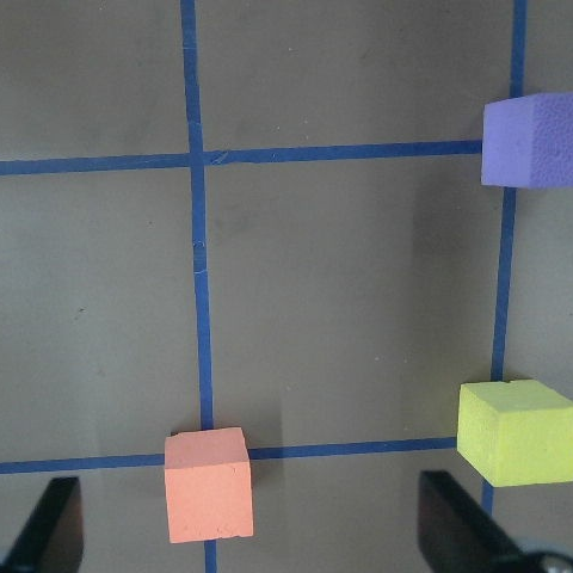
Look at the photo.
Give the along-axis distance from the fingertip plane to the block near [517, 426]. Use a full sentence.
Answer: Along the tool axis, the block near [517, 426] sits beyond the tool tip by 230 mm.
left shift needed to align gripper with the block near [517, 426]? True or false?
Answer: False.
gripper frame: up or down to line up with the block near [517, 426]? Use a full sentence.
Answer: In the gripper's frame, pointing straight at the block near [517, 426] requires the gripper to move down.
